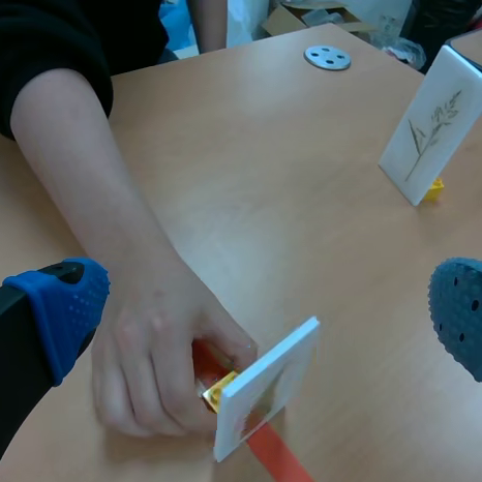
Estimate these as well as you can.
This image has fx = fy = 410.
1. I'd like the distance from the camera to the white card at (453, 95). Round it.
0.38 m
